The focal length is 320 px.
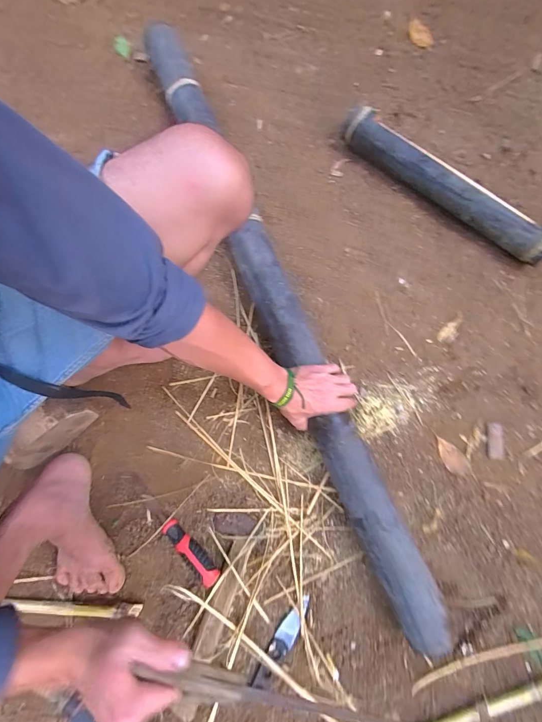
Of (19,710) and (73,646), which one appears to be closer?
(73,646)

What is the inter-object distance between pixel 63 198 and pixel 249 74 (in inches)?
32.15

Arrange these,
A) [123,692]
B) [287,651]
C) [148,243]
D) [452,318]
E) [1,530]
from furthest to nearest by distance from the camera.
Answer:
[452,318] → [287,651] → [1,530] → [123,692] → [148,243]

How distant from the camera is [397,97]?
2.335 feet

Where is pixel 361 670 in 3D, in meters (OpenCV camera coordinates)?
(0.147, 0.484, 0.535)

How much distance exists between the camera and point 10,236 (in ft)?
0.693

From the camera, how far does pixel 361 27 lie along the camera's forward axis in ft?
2.400

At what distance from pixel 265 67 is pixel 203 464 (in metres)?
0.973

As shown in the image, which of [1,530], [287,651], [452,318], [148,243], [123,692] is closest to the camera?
[148,243]

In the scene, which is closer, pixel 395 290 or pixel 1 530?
pixel 1 530

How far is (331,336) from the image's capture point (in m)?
0.650

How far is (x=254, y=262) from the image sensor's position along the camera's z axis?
60.4 centimetres

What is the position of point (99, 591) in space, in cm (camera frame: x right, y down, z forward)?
(-27.7, 37.4, 58.4)

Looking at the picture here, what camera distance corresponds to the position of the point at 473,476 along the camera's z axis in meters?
0.595

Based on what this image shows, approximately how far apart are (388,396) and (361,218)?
392mm

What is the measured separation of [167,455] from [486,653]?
0.632 m

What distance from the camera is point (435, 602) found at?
0.494 m

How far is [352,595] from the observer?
0.563 metres

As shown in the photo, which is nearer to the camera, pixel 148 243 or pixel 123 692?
pixel 148 243

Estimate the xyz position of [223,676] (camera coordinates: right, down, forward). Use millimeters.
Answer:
(-45, 320, 359)

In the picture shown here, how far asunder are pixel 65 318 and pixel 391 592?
59.7 centimetres

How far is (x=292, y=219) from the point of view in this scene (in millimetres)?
695

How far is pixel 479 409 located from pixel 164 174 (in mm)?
658
